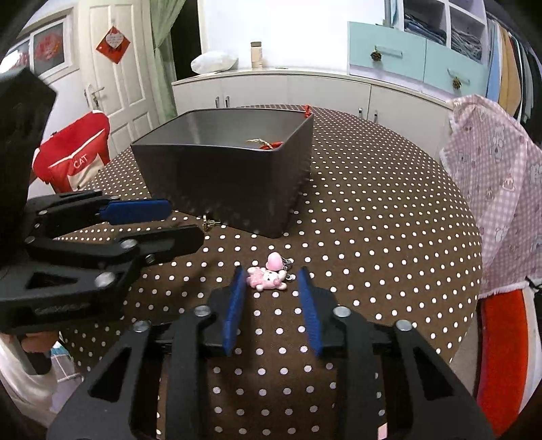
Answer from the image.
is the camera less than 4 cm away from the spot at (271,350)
No.
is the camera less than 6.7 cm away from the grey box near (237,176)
No.
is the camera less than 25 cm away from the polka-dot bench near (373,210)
Yes.
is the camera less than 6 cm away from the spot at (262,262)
No.
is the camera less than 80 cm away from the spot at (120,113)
No.
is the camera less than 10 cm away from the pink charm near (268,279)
No.
